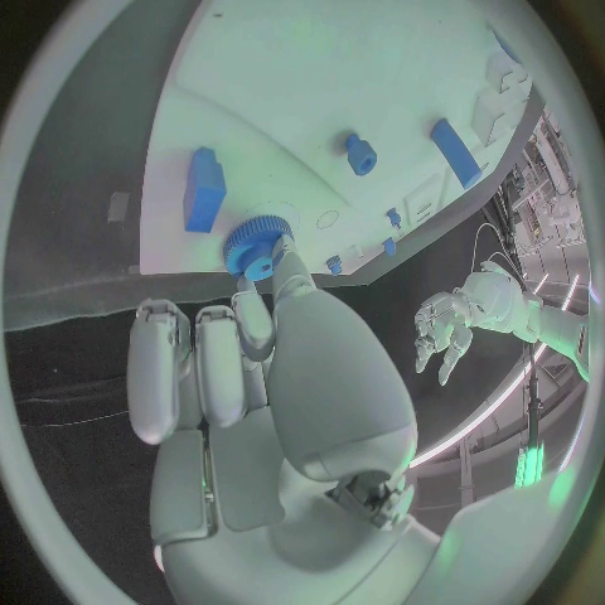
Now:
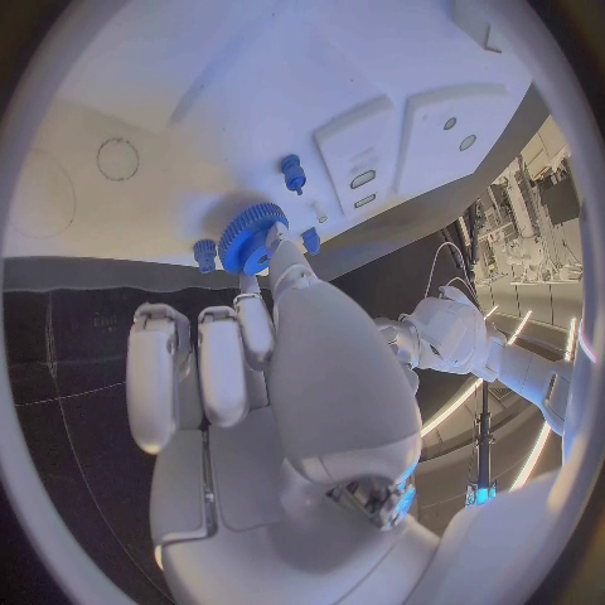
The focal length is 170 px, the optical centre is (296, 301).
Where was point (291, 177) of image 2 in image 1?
[394, 219]
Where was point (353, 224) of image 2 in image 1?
[413, 229]
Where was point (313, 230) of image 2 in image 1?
[390, 239]
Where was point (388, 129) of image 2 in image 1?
[437, 183]
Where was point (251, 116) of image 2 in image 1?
[384, 197]
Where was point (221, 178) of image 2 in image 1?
[361, 222]
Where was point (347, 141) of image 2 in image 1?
[419, 197]
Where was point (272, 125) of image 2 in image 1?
[390, 198]
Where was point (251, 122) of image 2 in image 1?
[383, 199]
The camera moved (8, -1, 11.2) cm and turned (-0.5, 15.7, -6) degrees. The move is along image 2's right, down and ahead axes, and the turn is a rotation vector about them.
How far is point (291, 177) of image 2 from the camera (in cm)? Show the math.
Match in image 1: (394, 219)
Lens distortion: too large to triangulate
Depth: about 9.8 cm
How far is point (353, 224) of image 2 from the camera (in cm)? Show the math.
Match in image 1: (413, 229)
Lens distortion: too large to triangulate
Depth: about 23.7 cm
